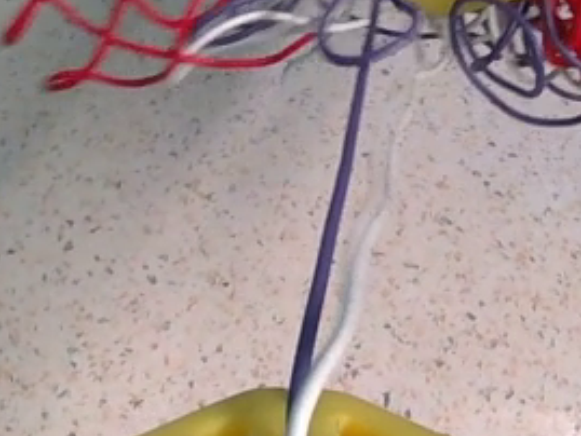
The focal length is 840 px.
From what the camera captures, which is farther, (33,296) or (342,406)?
(33,296)

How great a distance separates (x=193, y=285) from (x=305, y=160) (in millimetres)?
73

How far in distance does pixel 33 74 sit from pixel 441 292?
192 millimetres

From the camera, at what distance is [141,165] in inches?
13.40

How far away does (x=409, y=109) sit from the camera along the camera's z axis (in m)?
0.372

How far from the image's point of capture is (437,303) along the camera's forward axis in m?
0.331

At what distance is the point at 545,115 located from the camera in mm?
383

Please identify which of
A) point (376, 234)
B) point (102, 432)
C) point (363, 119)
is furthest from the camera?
point (363, 119)

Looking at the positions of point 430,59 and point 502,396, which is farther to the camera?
point 430,59

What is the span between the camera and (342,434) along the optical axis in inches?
3.25

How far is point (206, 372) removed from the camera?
1.004 ft

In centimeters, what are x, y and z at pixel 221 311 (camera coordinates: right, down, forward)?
(-2.6, 3.4, 31.7)

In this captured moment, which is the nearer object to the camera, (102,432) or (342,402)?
(342,402)

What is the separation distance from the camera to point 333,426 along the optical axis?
0.083m

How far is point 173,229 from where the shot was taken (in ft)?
1.081

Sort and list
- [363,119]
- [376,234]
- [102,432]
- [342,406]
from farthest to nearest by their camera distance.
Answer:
1. [363,119]
2. [376,234]
3. [102,432]
4. [342,406]

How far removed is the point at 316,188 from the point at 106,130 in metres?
0.090

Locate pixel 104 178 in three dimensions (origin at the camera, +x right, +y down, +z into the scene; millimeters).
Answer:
(-74, -16, 335)

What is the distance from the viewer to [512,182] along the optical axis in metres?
0.363

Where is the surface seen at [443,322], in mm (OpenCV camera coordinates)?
(59, 39, 328)

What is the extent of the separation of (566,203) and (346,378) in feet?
0.416

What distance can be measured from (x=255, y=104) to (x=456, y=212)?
97mm

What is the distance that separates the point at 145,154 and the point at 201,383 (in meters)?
0.097
